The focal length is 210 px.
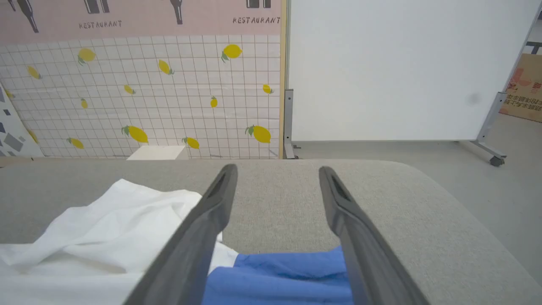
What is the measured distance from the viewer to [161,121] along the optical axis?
95.3 cm

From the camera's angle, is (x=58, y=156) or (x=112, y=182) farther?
(x=58, y=156)

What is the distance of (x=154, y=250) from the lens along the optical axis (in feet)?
0.739

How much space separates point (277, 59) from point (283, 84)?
0.098 metres

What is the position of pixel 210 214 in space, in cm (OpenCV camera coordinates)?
(-2.2, 2.3, 7.6)

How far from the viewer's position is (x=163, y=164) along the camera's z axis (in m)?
0.469

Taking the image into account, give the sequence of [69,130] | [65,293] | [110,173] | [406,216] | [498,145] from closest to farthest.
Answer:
[65,293], [406,216], [110,173], [69,130], [498,145]

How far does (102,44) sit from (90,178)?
671 mm

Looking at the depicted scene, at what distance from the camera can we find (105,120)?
0.949m

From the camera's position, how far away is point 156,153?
953 mm

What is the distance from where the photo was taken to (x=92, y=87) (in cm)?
87.3

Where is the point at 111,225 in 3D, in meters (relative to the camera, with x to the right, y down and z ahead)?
(-0.210, 0.098, 0.268)

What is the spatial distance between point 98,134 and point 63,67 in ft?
1.034

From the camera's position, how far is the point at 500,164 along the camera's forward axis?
3.331 feet

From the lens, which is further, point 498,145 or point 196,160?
point 498,145

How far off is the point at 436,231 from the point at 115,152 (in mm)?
1270

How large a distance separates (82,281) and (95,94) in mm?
963

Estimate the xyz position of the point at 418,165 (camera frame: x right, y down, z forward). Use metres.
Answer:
(0.756, 0.070, 1.056)

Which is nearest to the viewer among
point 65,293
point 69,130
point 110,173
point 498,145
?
point 65,293

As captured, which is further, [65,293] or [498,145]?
[498,145]

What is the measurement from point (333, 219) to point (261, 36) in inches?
32.96

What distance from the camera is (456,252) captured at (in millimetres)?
275

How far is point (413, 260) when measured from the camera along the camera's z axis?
26.3cm
